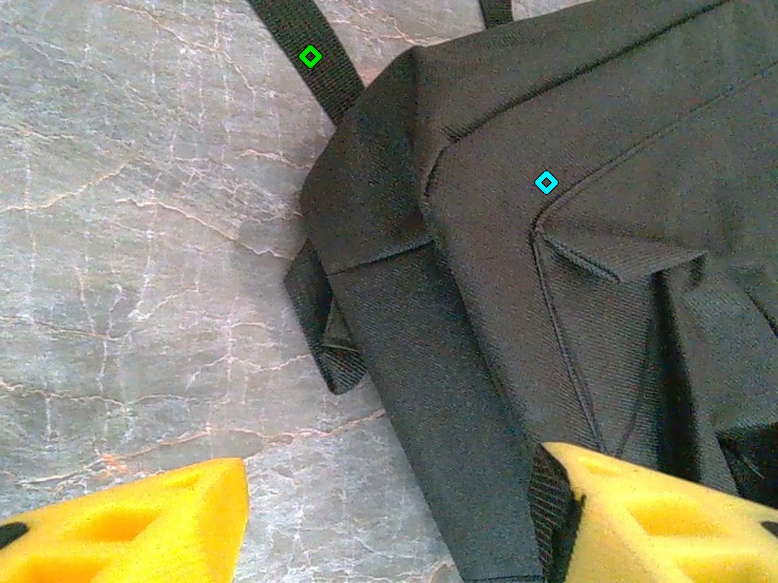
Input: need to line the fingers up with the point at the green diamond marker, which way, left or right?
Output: left
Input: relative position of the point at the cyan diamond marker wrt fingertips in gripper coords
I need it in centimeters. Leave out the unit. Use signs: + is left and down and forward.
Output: (-4.9, -3.8, 8.1)
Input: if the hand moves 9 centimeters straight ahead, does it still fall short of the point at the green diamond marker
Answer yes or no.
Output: yes
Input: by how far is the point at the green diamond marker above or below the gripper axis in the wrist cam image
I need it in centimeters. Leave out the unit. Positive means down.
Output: -7.5
